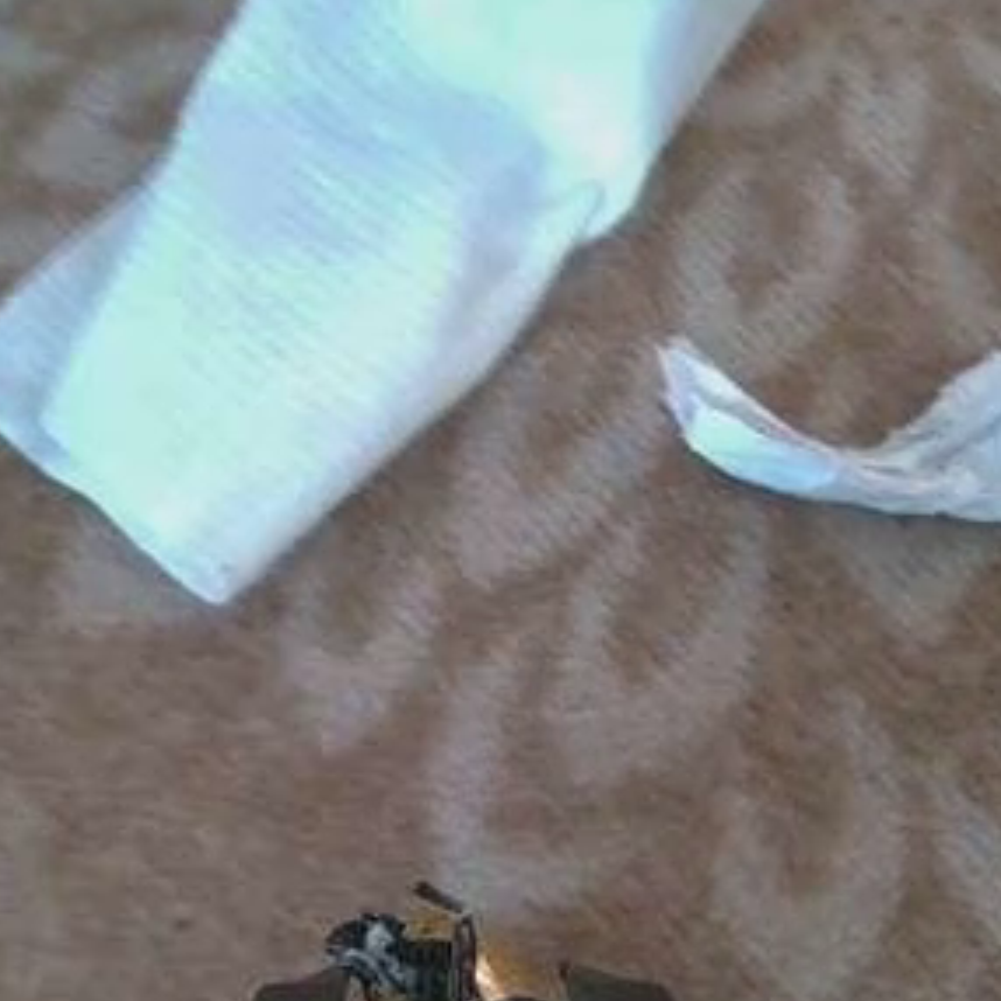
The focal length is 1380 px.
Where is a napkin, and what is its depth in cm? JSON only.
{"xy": [355, 201], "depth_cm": 26.5}
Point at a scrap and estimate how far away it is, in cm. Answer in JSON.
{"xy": [981, 470], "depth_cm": 25.0}
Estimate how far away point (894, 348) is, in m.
0.272
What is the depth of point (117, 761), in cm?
26.7
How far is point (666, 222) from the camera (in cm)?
28.5
